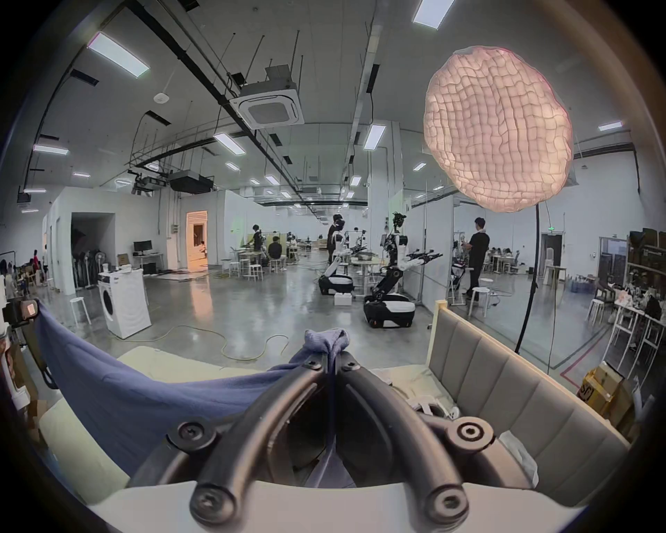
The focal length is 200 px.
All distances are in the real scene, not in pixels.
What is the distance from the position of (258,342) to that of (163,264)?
21.604 feet

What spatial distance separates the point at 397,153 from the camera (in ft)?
18.112

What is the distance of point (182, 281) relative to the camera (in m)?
4.726

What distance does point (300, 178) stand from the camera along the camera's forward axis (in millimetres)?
7692

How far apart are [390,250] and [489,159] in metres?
1.921

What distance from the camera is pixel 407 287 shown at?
13.156 ft

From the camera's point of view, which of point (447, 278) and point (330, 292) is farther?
point (330, 292)

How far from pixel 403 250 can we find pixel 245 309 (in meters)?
2.684

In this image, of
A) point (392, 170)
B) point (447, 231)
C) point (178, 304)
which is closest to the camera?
point (447, 231)

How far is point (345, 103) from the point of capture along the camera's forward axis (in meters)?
4.403

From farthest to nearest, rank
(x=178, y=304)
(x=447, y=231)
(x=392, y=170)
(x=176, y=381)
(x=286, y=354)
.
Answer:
(x=392, y=170)
(x=178, y=304)
(x=447, y=231)
(x=286, y=354)
(x=176, y=381)

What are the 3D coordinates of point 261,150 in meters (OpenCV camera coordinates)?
(-1.927, -3.133, 4.501)

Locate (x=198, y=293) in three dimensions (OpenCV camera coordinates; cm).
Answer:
(-312.2, 60.3, 385.0)

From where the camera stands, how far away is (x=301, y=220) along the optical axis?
24.388ft

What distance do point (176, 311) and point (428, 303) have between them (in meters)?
4.349

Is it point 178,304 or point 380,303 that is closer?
point 380,303

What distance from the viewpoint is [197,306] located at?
300.7 cm

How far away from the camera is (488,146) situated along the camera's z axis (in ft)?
2.023

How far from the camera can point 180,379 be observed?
71.9 centimetres

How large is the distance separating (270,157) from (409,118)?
15.028 feet

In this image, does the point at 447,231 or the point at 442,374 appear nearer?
the point at 442,374

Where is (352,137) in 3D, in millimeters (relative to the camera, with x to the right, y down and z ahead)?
(584, -3800, 4992)

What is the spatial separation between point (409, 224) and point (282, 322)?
3086 millimetres
